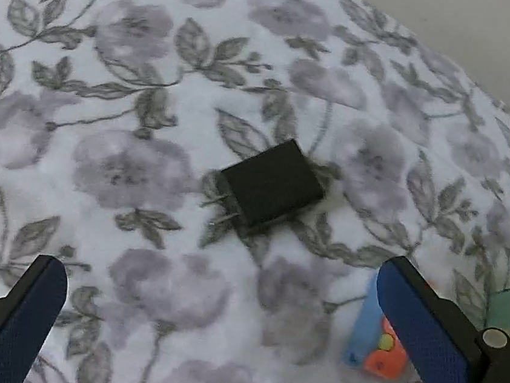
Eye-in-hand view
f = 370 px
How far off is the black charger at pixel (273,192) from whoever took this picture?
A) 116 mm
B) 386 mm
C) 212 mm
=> C)
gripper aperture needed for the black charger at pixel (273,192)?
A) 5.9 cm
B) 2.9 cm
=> A)
